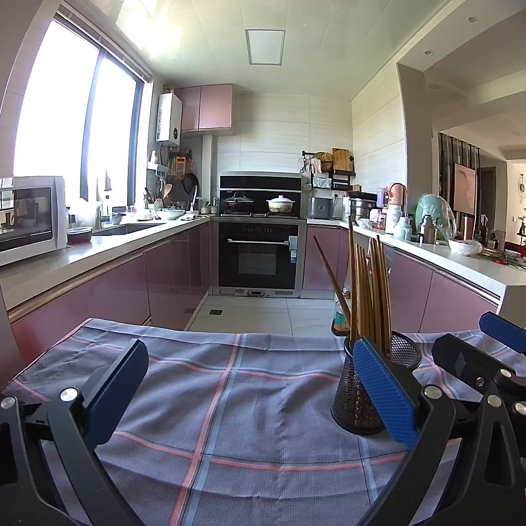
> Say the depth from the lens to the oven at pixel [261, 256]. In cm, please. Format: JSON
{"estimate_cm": 242}
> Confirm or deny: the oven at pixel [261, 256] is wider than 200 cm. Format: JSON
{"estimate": false}
